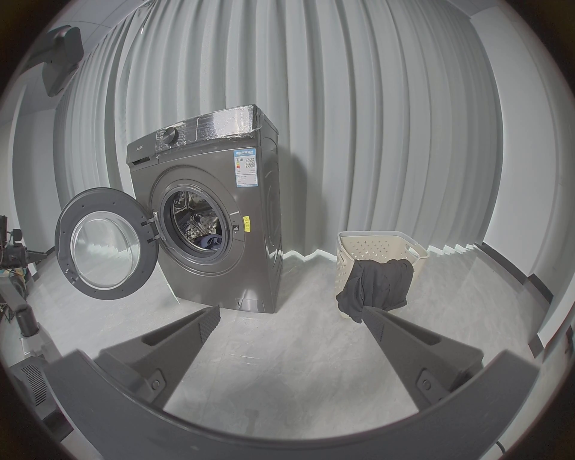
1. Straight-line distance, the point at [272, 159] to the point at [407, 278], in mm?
About 718 mm
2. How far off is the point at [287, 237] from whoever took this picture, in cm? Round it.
About 115 cm
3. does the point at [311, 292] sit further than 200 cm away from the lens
No
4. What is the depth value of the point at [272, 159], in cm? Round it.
About 61 cm
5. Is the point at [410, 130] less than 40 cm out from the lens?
No
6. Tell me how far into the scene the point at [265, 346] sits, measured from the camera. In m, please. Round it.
About 0.56 m
